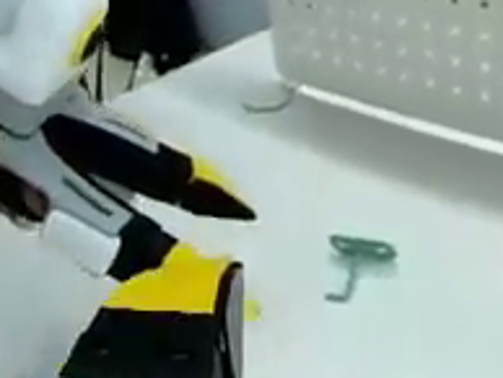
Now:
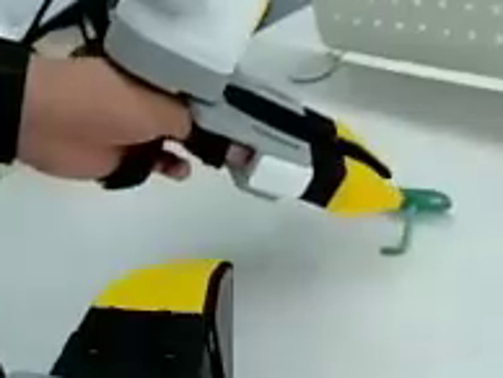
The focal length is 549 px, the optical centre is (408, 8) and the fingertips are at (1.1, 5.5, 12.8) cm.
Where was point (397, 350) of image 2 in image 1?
out of view
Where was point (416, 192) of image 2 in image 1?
[361, 240]
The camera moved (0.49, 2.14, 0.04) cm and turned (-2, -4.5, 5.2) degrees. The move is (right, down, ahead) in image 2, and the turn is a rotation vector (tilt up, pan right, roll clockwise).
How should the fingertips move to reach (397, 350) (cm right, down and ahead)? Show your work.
Same point in image 1: out of view, so can't triangulate
Estimated depth: about 23.4 cm
Right of the camera: about -0.5 cm
Down from the camera: about 17.0 cm
Offset = (right, down, depth) - fingertips = (-0.5, 17.0, 23.4) - (1.1, 5.5, 12.8) = (-1.6, 11.5, 10.6) cm
Would the fingertips close on that exact spot? no
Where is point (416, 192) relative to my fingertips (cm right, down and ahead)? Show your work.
Same point in image 1: (361, 240)
Lens distortion: too large to triangulate
Estimated depth: about 32.6 cm
Right of the camera: about 0.5 cm
Down from the camera: about 11.4 cm
Offset = (right, down, depth) - fingertips = (0.5, 11.4, 32.6) - (1.1, 5.5, 12.8) = (-0.6, 5.9, 19.8) cm
Would the fingertips close on that exact spot? no
